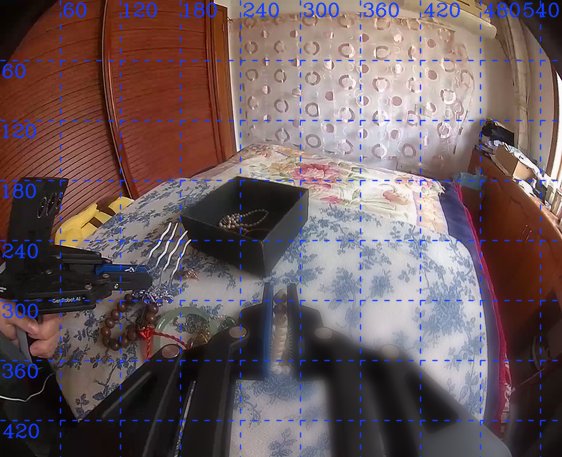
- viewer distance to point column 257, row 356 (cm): 7.0
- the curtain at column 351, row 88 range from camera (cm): 151.2
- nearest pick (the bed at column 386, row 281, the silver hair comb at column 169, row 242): bed
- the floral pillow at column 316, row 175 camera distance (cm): 115.3
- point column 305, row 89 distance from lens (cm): 168.3
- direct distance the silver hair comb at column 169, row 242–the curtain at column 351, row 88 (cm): 197.6
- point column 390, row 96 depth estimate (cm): 141.2
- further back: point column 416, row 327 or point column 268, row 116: point column 268, row 116
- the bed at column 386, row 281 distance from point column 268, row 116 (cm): 220.8
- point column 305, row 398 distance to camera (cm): 14.2
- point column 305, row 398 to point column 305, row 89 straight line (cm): 218.2
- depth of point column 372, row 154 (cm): 181.9
